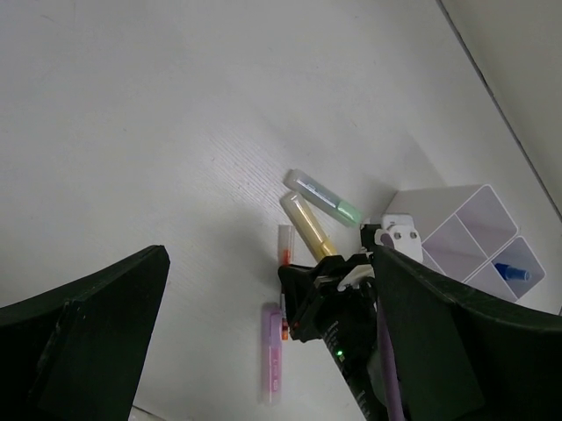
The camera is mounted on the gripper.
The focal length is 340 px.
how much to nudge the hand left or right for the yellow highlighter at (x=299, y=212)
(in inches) right by 1.0 inches
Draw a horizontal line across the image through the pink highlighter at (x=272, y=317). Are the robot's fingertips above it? yep
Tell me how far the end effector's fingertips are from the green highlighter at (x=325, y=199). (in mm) 292 millimetres
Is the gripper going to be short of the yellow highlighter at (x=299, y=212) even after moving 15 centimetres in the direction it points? yep
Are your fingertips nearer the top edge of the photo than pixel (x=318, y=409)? yep
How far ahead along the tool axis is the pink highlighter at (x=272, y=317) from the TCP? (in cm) 7.9 centimetres
